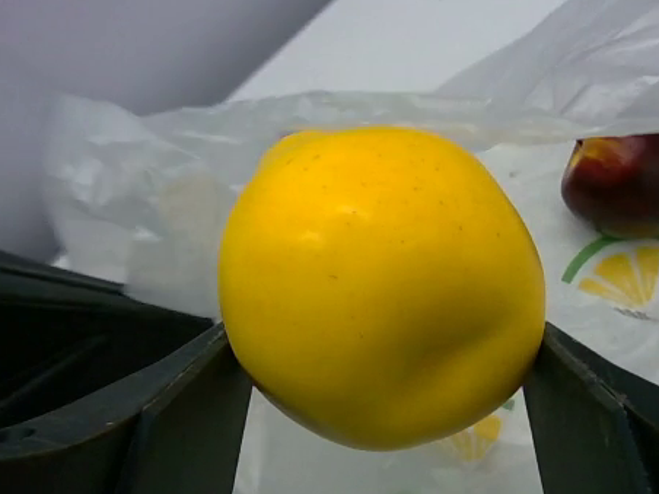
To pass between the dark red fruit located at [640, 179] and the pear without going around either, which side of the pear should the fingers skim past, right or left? right
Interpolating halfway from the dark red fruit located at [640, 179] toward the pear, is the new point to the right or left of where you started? left
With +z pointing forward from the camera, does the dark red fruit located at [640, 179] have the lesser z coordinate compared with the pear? no
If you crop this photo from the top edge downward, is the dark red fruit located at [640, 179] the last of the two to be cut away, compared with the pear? no
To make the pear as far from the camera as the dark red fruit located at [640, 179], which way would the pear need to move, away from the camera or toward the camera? away from the camera
